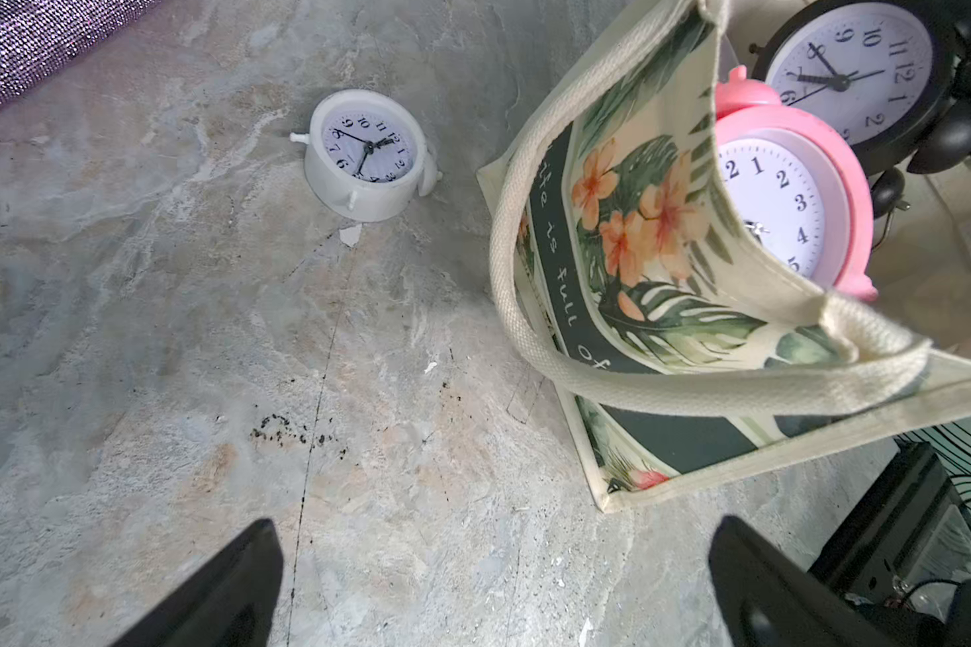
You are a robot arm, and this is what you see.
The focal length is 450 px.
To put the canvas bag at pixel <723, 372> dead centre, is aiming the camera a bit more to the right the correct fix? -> yes
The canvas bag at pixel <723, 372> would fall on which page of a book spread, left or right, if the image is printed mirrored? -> left
